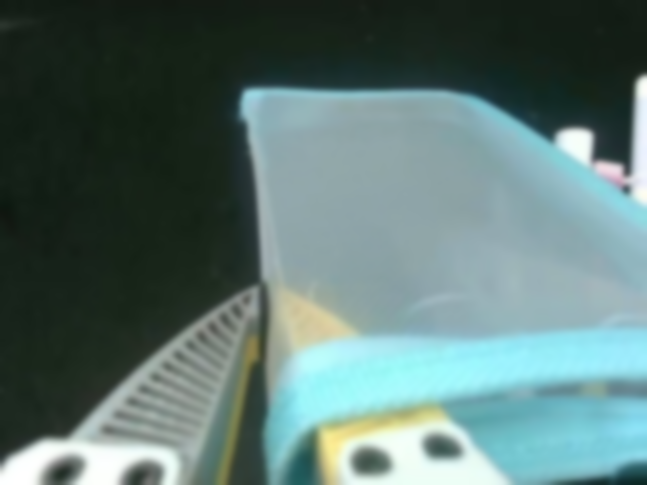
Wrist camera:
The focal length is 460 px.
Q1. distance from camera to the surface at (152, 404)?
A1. 8.9 centimeters.

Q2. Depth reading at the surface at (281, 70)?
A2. 30.0 centimeters.

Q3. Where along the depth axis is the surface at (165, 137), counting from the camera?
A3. 29.3 centimeters.

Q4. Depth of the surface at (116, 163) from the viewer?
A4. 28.9 centimeters.

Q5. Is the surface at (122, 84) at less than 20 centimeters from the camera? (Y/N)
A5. N.

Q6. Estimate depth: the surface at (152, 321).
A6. 26.9 centimeters.

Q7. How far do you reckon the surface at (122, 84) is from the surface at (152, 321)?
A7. 15.4 centimeters.

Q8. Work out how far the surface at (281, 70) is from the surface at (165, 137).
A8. 8.7 centimeters.

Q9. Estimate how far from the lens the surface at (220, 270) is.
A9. 27.6 centimeters.

